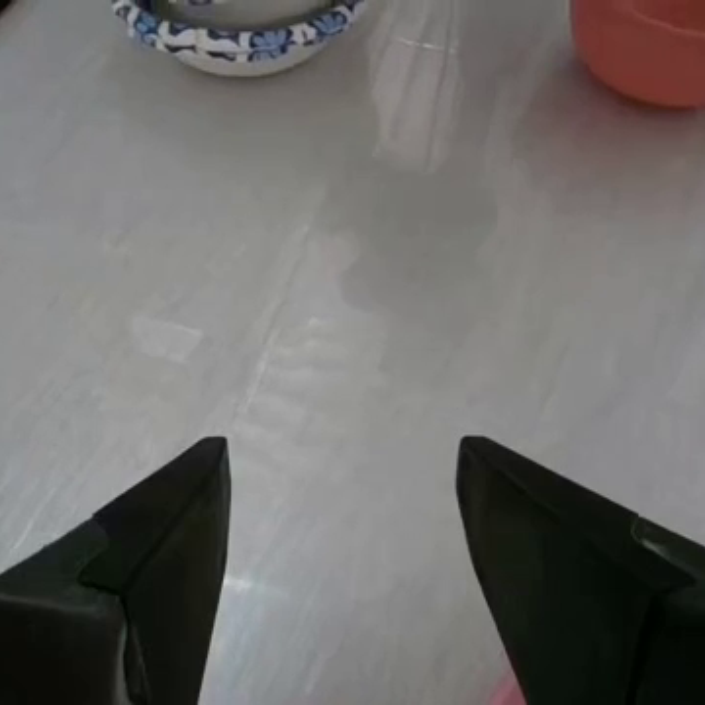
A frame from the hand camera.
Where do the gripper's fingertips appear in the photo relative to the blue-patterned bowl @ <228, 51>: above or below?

Below.

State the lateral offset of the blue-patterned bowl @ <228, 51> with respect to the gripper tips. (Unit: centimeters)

Left: 5.0 centimetres.

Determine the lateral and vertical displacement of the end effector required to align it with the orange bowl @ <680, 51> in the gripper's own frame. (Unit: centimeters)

Right: 23.1 centimetres, up: 10.1 centimetres.

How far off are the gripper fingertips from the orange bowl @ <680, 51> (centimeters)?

41.4 centimetres.

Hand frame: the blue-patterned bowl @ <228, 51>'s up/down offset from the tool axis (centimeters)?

Up: 10.5 centimetres.

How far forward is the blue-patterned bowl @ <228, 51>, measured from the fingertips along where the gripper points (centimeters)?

37.4 centimetres.

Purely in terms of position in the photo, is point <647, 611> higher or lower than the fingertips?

Lower.

